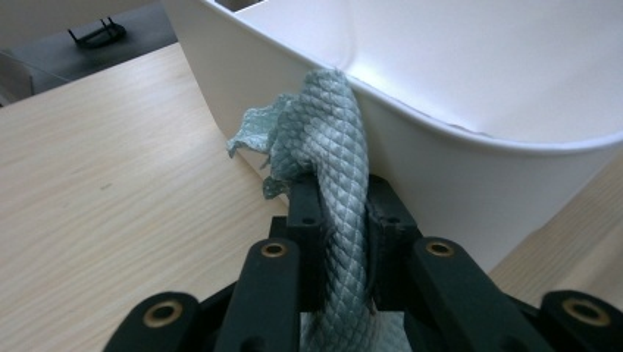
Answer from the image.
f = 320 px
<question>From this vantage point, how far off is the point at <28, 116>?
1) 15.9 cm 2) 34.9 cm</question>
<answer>2</answer>
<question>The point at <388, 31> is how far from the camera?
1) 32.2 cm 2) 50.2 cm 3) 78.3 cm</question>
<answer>1</answer>
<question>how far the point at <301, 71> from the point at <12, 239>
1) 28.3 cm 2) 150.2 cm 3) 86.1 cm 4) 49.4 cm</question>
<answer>1</answer>
